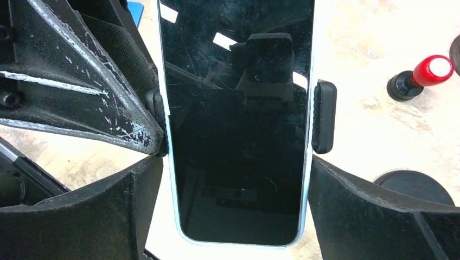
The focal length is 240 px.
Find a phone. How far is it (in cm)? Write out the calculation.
Location: (237, 43)
Opposite edges: (166, 123), (311, 123)
Size in pixels = 311 - 166 = 145 px
Physical size ≈ 7.2 cm
Distance = focal length * physical size / size in pixels = 240 * 7.2 / 145 = 11.9 cm
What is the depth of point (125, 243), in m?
0.099
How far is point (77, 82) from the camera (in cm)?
10.7
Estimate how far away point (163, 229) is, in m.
0.337
